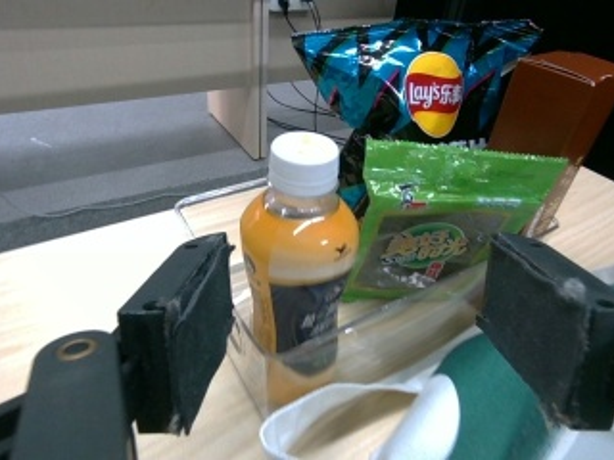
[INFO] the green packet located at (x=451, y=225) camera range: 257 millimeters.
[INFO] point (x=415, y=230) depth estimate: 261 millimeters.
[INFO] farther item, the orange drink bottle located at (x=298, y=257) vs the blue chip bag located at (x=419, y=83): The blue chip bag.
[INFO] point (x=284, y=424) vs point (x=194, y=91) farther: Point (x=194, y=91).
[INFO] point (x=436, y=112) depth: 281 millimeters.
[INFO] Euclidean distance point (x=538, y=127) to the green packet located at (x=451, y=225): 83 millimeters.
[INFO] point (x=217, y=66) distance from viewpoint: 1513 millimeters.
